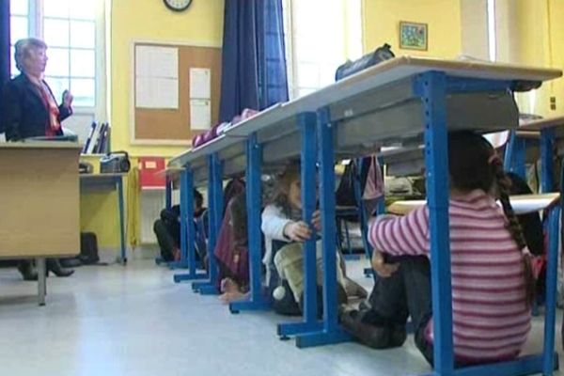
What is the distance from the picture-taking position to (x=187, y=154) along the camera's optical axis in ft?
11.2

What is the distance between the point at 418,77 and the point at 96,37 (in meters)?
4.64

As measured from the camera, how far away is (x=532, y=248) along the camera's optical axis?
6.44ft

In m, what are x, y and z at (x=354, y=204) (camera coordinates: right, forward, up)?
(0.50, 4.34, -0.11)

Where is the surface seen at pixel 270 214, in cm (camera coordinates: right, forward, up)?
(-4, 230, -10)

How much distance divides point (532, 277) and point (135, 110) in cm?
433

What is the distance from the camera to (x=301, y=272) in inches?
89.0

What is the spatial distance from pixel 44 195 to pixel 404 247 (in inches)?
71.1

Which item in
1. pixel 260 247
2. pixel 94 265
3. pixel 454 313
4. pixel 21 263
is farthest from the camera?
pixel 94 265

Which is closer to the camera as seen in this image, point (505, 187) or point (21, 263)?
point (505, 187)

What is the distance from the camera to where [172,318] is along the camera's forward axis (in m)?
2.31

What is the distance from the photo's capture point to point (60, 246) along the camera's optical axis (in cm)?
268

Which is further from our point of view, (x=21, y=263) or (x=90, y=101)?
(x=90, y=101)

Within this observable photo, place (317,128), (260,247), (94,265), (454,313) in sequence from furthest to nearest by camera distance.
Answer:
1. (94,265)
2. (260,247)
3. (317,128)
4. (454,313)

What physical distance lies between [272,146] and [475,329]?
4.00ft

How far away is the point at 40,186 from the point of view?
8.75 feet

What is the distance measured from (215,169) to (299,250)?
974mm

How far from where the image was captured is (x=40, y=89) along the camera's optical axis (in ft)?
12.4

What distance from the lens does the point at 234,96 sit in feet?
17.4

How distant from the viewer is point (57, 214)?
2.68 m

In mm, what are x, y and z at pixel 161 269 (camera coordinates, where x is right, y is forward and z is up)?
(-804, 4242, -541)

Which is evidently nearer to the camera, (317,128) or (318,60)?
(317,128)

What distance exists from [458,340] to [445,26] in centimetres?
531
